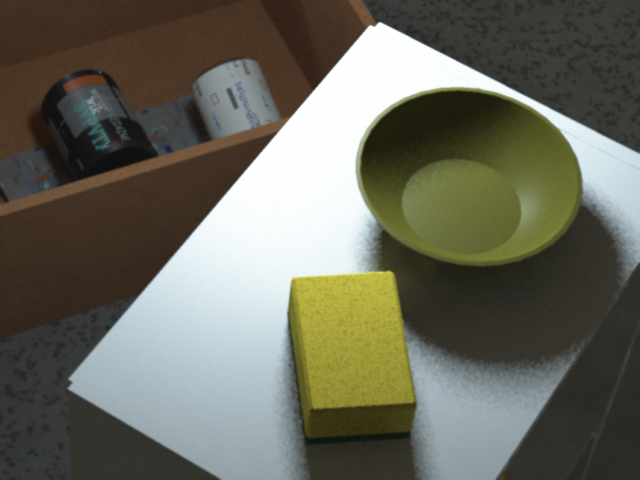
**Question:** Compute the depth of the sponge located at [350, 358] in camera coordinates. Use a full sentence.
**Answer:** Along the camera's viewing axis, the sponge located at [350, 358] is 1.06 meters out.

**Question:** Depth of the can located at [94, 124] from the viewer? Use a full sentence.
**Answer:** Looking through the camera, the can located at [94, 124] is about 1.74 meters away.

**Question:** Need depth of the bowl located at [468, 177] from the camera. Use a full sentence.
**Answer:** The depth of the bowl located at [468, 177] is 1.18 meters.

**Question:** Find the depth of the surface at [298, 28]. Use a full sentence.
**Answer:** The image puts the surface at [298, 28] at a depth of 1.89 meters.

**Question:** Can you estimate how far the can located at [94, 124] is from the bowl located at [468, 177]? Use a full sentence.
**Answer:** Taking depth into account, the bowl located at [468, 177] and the can located at [94, 124] are 0.63 meters apart.

